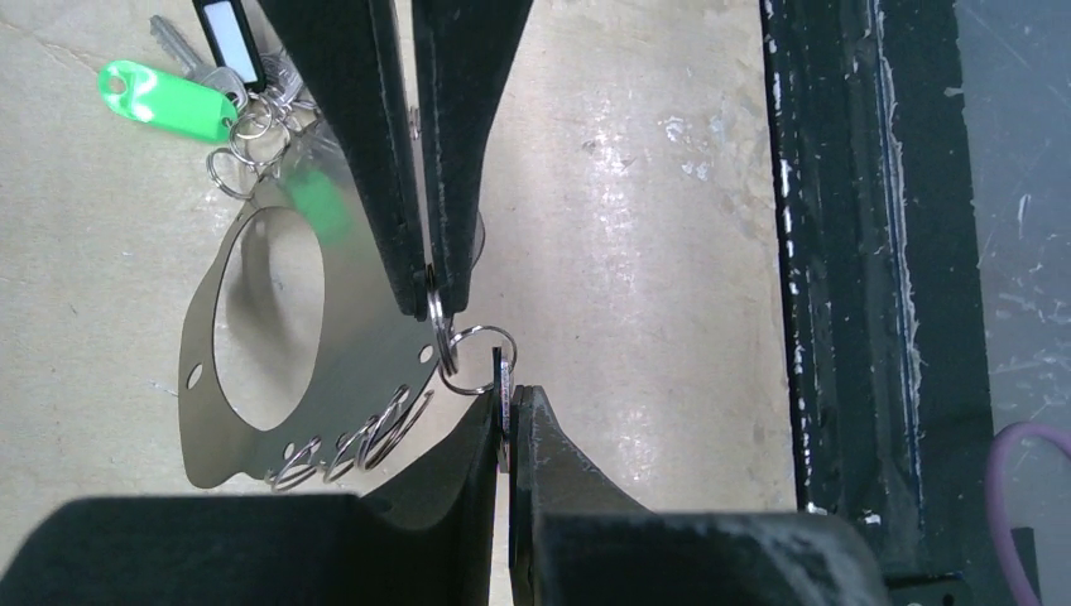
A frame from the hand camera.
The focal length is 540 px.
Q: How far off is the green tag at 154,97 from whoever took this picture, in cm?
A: 21.2 centimetres
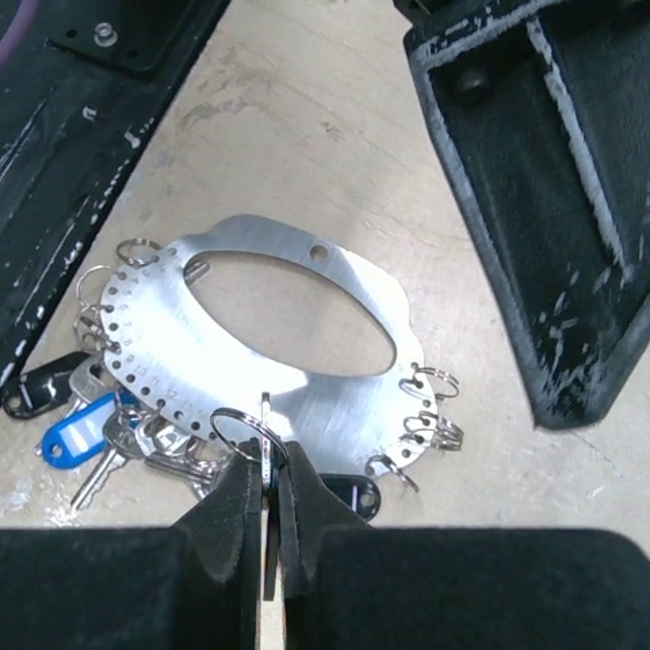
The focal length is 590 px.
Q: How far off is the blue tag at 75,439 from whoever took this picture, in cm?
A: 27.5 centimetres
